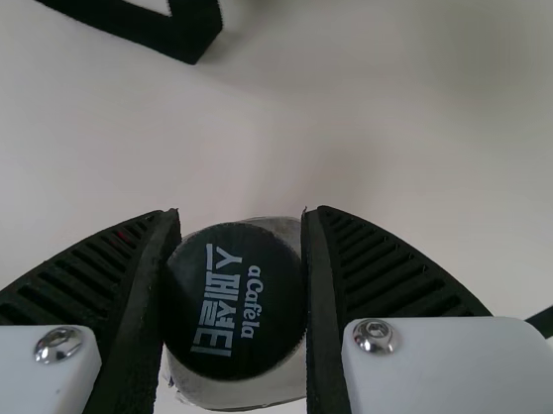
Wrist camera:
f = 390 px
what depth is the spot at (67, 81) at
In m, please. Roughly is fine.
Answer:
0.25
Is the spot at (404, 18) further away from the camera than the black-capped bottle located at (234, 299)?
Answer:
yes
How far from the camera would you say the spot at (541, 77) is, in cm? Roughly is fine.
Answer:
27
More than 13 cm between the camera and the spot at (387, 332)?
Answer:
no
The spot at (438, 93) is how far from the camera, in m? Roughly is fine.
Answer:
0.26
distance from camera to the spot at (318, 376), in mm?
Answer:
64
